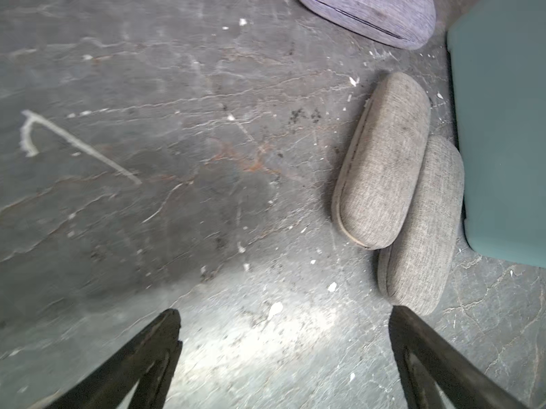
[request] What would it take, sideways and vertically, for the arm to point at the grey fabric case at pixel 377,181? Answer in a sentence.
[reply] For a straight-on approach to the grey fabric case at pixel 377,181, shift the end effector 7 cm right and 2 cm up.
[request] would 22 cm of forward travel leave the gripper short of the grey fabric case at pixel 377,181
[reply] No.
